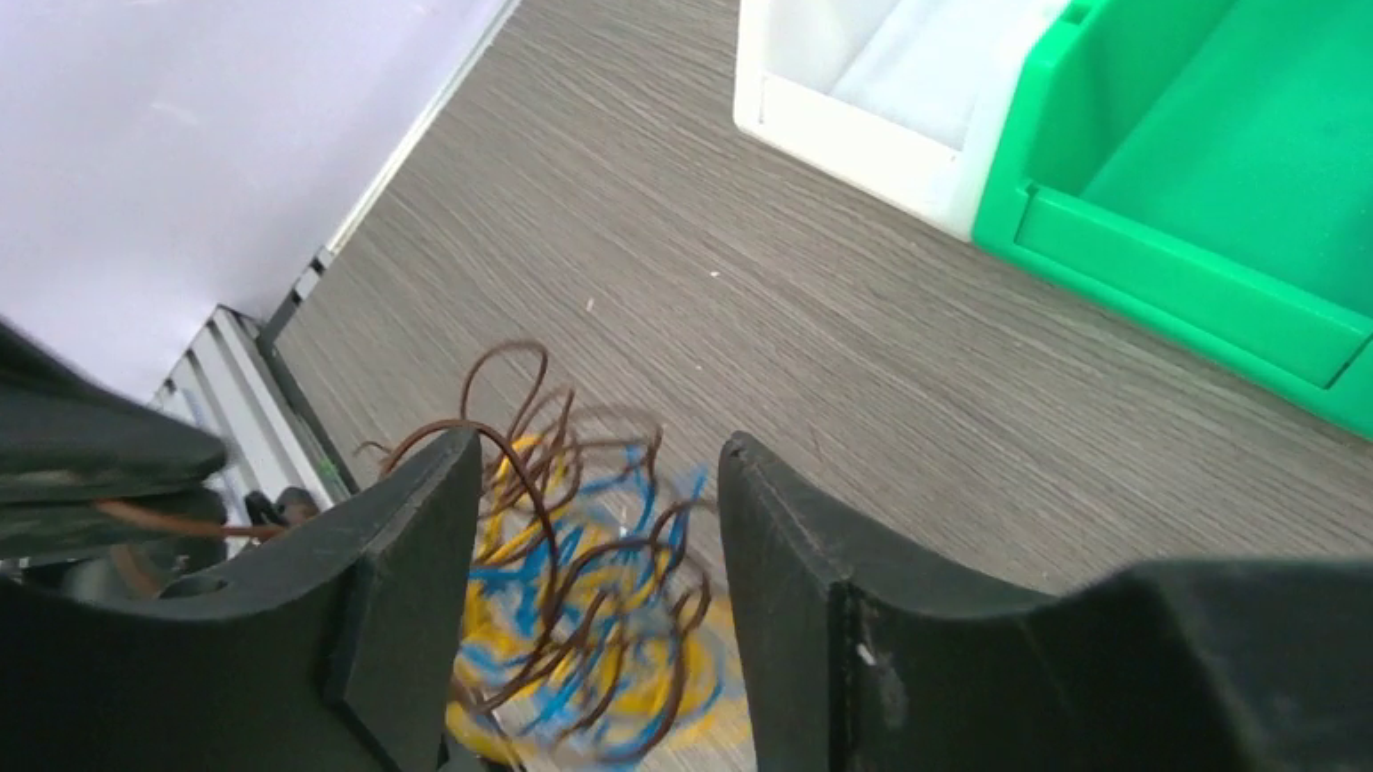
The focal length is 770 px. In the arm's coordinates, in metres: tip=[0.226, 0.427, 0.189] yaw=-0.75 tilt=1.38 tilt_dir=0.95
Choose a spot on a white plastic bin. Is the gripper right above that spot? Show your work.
White plastic bin: at (899, 8)
Spot straight below the gripper: (855, 584)
Error right in the image ~ 0.061 m
Error up in the image ~ 0.247 m
Image right, in the arm's axes = (cos(yaw), sin(yaw)) = (cos(-0.75), sin(-0.75)) = (0.732, -0.682)
Image up, in the arm's axes = (-sin(yaw), cos(yaw)) = (0.682, 0.732)
Move = error right * image right + error up * image up = 0.061 * (0.732, -0.682) + 0.247 * (0.682, 0.732) = (0.213, 0.139) m
Target = tip + move = (0.226, 0.427) + (0.213, 0.139) = (0.439, 0.566) m
Length of the move = sqrt(0.213**2 + 0.139**2) = 0.254 m
Lined up (within 0.02 m)? 0.254 >= 0.02, so no
